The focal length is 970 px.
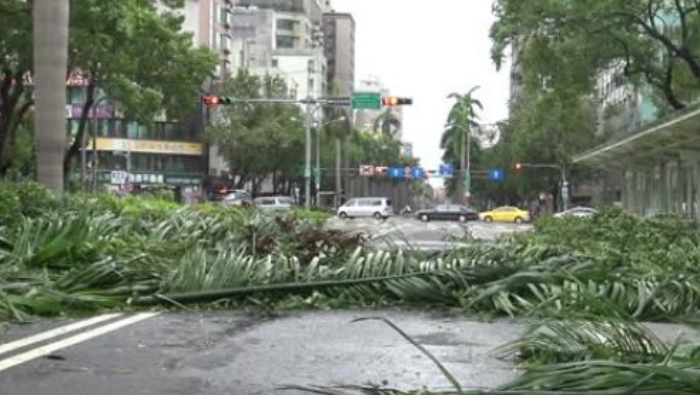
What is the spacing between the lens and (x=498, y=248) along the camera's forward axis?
37.5ft

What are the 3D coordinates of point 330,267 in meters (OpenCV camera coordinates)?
(-0.23, 0.80, 11.22)

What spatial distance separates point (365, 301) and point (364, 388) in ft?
16.0

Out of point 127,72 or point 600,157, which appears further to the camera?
point 600,157

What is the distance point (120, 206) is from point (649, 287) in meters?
11.4

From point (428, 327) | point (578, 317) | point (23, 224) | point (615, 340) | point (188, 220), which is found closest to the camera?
point (615, 340)

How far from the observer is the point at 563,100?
113ft

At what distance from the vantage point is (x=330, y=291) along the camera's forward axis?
10.5m

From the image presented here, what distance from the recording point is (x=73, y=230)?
38.8 ft

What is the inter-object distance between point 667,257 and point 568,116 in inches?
1089

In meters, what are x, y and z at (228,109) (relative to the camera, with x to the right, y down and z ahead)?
(-9.83, -7.18, 80.21)

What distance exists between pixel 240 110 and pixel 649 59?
165 ft

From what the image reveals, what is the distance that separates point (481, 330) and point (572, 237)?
5.97 m

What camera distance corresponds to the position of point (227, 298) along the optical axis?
1040 centimetres

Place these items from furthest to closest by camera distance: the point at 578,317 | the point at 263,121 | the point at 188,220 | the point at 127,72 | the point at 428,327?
the point at 263,121, the point at 127,72, the point at 188,220, the point at 428,327, the point at 578,317

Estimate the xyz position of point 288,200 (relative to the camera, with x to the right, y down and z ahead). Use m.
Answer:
(-3.92, 0.19, 62.87)

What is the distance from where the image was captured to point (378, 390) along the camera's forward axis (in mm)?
5807

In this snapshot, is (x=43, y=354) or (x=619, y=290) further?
(x=619, y=290)

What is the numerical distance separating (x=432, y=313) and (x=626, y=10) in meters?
21.5

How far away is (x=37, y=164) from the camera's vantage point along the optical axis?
715 inches

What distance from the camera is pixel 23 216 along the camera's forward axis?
45.0 feet

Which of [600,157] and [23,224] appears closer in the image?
[23,224]

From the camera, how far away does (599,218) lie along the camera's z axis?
17.7 m
